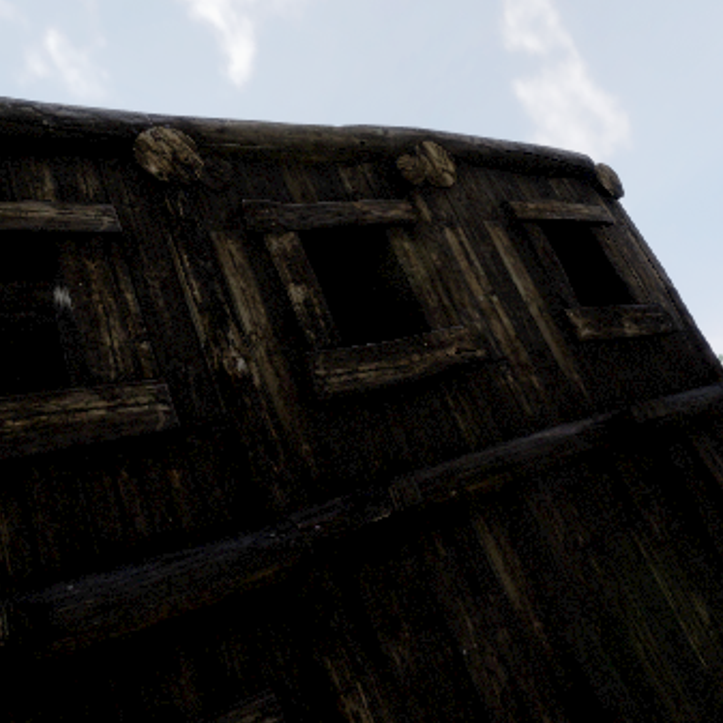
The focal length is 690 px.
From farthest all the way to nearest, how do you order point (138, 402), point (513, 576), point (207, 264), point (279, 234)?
point (279, 234) → point (207, 264) → point (513, 576) → point (138, 402)

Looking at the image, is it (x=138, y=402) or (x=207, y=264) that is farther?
(x=207, y=264)

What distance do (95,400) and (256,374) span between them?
85cm

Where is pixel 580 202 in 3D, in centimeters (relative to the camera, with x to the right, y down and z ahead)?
(216, -157, 646)

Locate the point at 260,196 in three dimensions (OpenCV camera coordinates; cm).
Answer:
(-65, -112, 476)

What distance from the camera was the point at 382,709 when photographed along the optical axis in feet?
10.8

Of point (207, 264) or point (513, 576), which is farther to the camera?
point (207, 264)

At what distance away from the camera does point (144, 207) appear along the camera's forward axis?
4.34 metres

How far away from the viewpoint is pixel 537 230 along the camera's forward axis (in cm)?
580

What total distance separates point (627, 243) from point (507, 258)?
173 centimetres

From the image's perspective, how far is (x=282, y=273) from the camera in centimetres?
442

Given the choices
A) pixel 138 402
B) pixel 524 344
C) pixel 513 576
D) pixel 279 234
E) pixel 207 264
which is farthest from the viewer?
pixel 524 344

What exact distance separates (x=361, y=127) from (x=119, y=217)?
215 cm

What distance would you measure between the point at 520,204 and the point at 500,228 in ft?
1.06

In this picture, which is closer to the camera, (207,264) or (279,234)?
(207,264)

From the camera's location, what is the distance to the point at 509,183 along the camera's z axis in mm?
6098

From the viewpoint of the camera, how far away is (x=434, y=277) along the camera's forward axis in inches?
199

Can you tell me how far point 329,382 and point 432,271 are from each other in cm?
144

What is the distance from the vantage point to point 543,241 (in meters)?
5.77

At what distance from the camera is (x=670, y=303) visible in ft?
20.5

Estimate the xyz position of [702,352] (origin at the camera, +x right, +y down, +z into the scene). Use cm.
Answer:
(323, -9, 608)

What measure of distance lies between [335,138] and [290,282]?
1.48 meters

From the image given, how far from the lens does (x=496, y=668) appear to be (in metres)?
3.57
